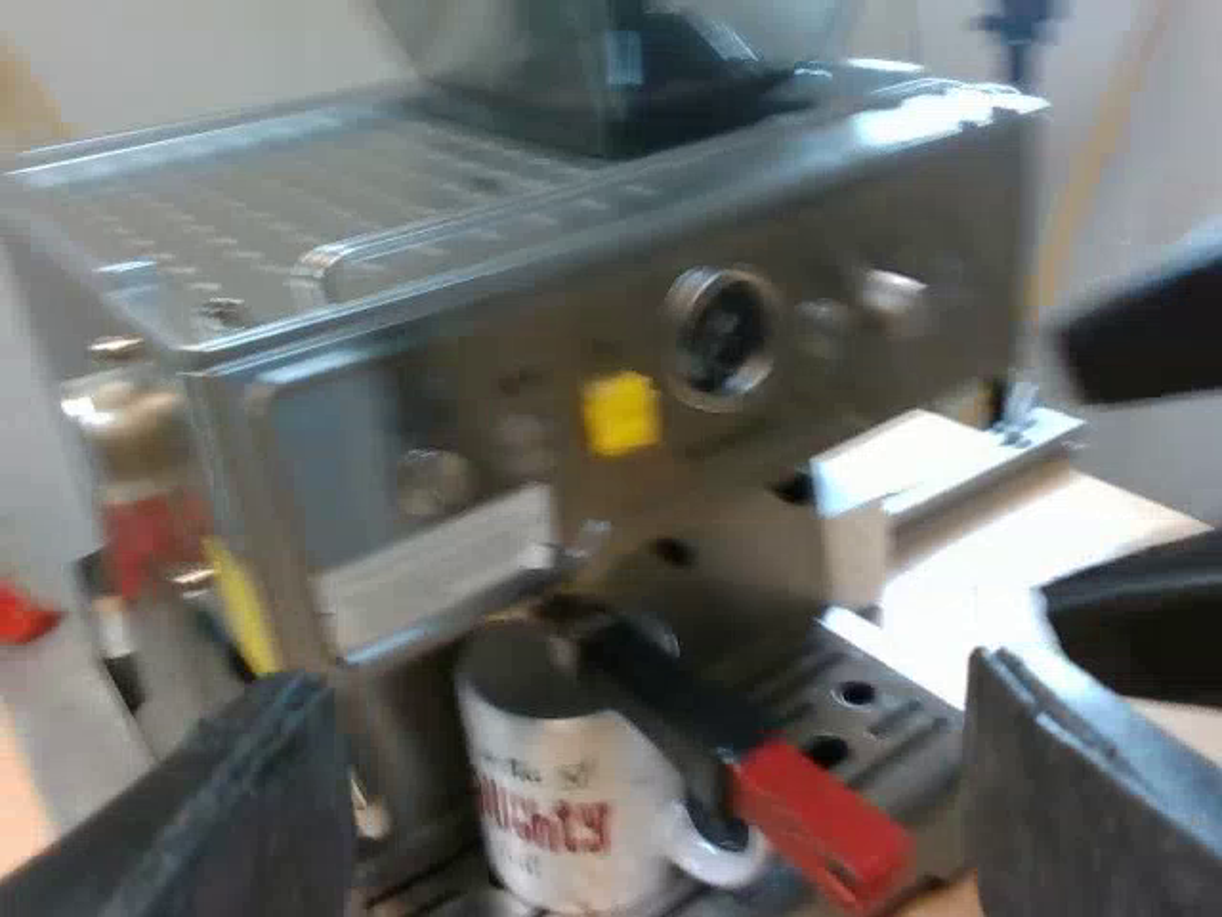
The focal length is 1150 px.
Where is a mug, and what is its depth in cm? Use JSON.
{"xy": [554, 803], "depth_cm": 42.5}
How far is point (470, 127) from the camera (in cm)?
43.2
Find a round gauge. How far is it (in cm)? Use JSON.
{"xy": [722, 335], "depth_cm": 35.0}
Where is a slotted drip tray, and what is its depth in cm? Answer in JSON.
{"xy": [869, 698], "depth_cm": 55.8}
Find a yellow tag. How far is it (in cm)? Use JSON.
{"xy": [621, 409], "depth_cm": 33.2}
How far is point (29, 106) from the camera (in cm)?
80.4
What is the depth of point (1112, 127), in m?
1.339
